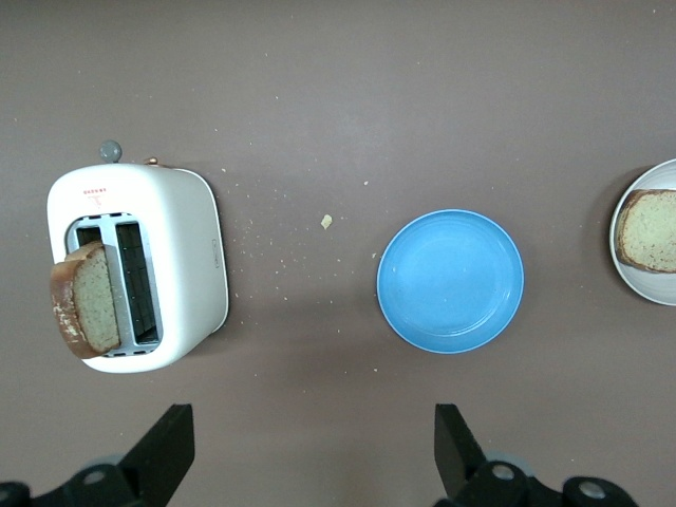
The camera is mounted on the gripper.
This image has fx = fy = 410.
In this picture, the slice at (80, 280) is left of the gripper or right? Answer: left
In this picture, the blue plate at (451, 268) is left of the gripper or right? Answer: right
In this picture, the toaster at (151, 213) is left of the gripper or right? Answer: left
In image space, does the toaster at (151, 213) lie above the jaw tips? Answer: yes
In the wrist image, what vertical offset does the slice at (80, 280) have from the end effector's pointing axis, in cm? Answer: 2.3 cm up
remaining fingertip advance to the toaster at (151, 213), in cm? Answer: 25.5 cm
